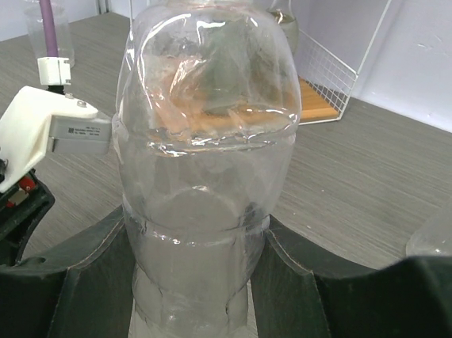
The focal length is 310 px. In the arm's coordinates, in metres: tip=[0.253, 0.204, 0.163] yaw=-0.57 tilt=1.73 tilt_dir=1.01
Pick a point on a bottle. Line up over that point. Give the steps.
Bottle: pixel (206, 119)
Going straight down, the gripper lands at: (193, 208)
Offset right in the picture ≈ 0.001 m
Offset up in the picture ≈ -0.026 m, ignoring height (the point only appears above the landing spot because of the viewpoint)
Picture right, in the arm's axes = (cos(yaw), sin(yaw)) = (cos(-0.57), sin(-0.57)) = (0.842, -0.540)
Picture up, in the arm's axes = (-sin(yaw), cos(yaw)) = (0.540, 0.842)
Move = offset right × picture right + offset up × picture up = 0.001 × (0.842, -0.540) + (-0.026) × (0.540, 0.842) = (-0.013, -0.022) m
New position = tip + move = (0.253, 0.204) + (-0.013, -0.022) = (0.240, 0.182) m
Length of the move = √((-0.013)² + (-0.022)²) = 0.026 m
Lined up to begin with (within 0.02 m)? 0.026 ≥ 0.02, so no
